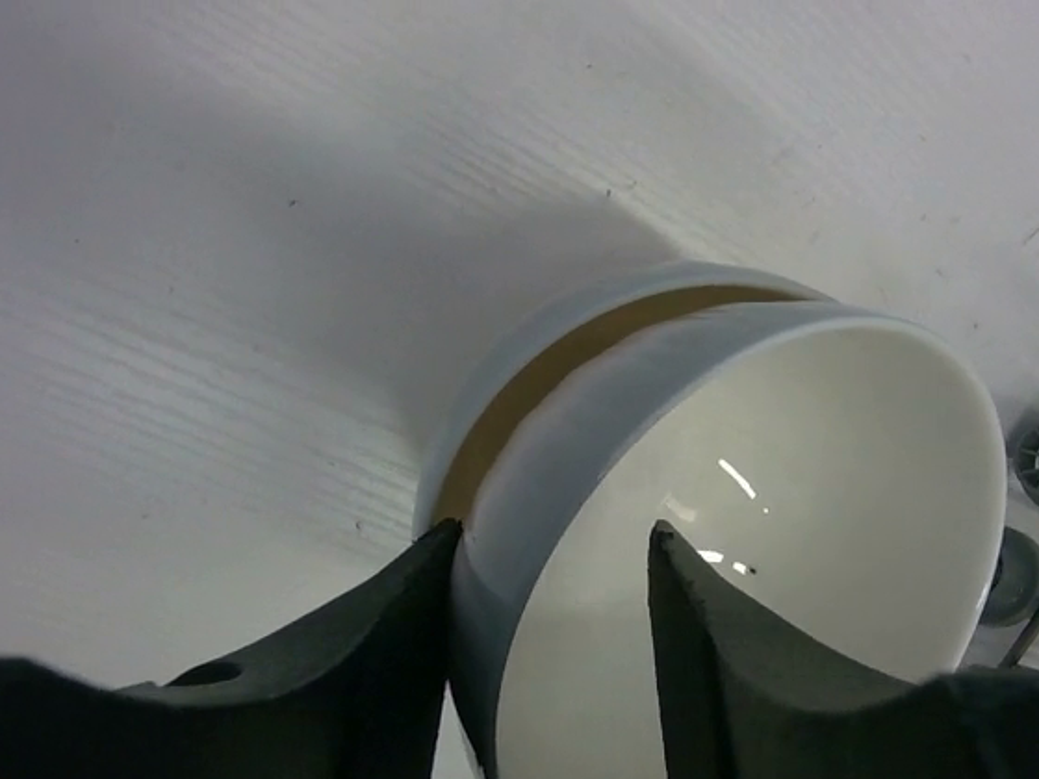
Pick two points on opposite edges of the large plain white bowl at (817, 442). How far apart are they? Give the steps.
Physical size ≈ 11.2 cm
Edge pixels: (473, 747), (962, 363)
Size in the image = √((962 − 473)² + (747 − 363)²) = 622 px
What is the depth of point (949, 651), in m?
0.16
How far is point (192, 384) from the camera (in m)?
0.18
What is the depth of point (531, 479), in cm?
11.6
